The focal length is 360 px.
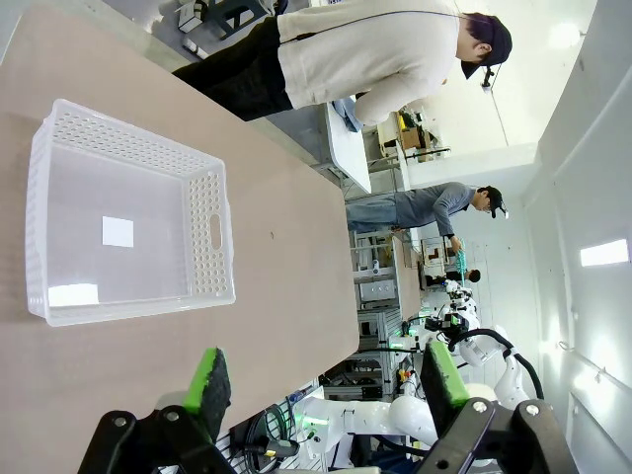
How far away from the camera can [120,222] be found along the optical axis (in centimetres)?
40.8

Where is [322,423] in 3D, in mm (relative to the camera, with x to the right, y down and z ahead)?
(22, 559, 1008)

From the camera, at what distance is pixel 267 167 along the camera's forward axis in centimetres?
78.5

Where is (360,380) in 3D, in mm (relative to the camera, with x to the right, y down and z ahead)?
(362, 1103, 2684)

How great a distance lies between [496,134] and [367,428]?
382.9cm

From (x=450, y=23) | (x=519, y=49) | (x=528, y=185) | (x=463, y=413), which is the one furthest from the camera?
(x=528, y=185)

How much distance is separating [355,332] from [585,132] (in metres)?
2.70

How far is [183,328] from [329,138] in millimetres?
1041

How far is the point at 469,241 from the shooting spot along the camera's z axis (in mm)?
4404

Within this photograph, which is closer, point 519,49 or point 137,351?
point 137,351

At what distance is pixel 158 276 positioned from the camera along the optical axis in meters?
0.46

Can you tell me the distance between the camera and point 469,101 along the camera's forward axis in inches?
149.05

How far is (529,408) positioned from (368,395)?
2709 millimetres

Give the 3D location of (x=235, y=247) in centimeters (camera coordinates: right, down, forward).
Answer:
(-14.4, 1.0, 63.5)

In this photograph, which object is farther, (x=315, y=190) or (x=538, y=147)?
(x=538, y=147)

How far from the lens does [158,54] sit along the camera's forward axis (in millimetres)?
1561

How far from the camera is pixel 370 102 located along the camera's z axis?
3.183ft

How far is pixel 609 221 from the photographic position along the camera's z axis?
2.18 m

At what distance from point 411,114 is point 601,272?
2.68 m

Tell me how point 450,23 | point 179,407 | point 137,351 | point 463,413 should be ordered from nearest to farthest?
point 463,413
point 179,407
point 137,351
point 450,23

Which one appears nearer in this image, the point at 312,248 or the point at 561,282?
the point at 312,248

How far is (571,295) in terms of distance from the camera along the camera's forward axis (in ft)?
10.12

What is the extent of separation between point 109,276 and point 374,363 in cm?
263.6
